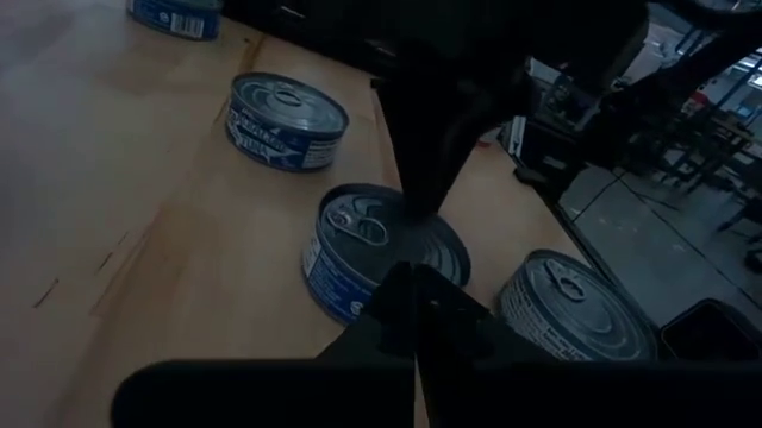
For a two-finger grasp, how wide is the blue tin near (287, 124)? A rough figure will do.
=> 8 cm.
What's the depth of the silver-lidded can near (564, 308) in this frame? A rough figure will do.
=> 21 cm.
